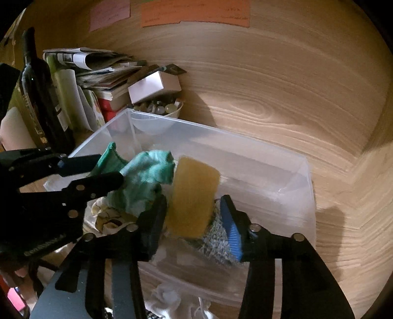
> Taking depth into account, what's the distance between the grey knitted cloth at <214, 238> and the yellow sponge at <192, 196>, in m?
~0.045 m.
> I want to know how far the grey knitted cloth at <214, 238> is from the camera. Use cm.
~12.7 cm.
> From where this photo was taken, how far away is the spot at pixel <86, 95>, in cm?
~21.9 cm.
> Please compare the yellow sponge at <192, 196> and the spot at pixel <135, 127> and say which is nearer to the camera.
The yellow sponge at <192, 196>.
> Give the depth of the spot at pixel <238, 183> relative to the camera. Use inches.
~8.1 in.
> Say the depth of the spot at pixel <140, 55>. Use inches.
~9.8 in.
